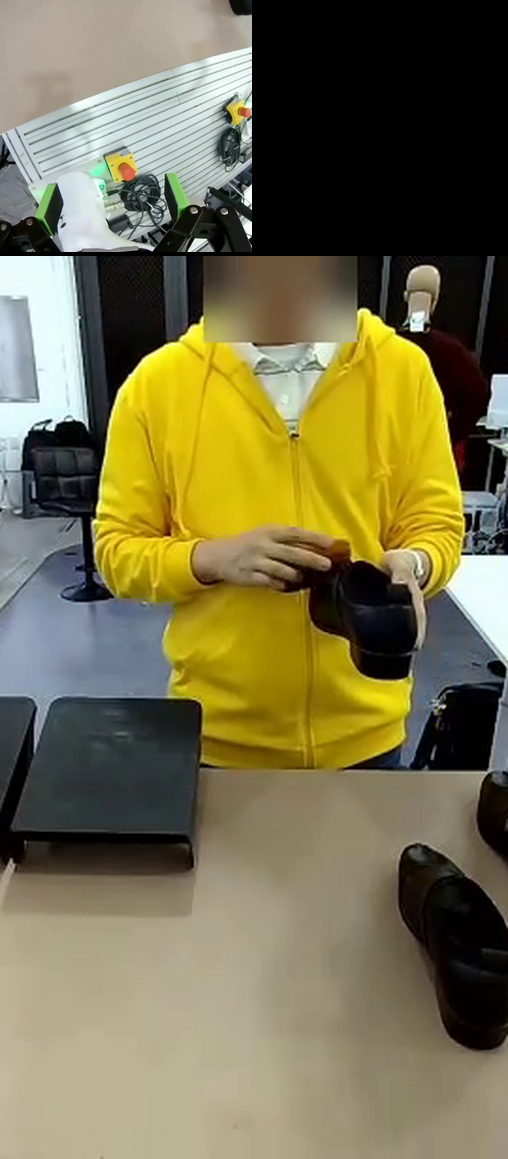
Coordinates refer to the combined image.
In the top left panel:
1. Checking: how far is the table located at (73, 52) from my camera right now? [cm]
Somewhere near 33.0cm.
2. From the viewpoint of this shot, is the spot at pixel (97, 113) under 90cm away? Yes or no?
yes
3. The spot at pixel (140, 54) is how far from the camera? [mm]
I'd estimate 378mm.
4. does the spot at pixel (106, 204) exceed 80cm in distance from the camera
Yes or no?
no
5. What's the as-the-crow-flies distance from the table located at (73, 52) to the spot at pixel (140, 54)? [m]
That's roughly 0.137m.
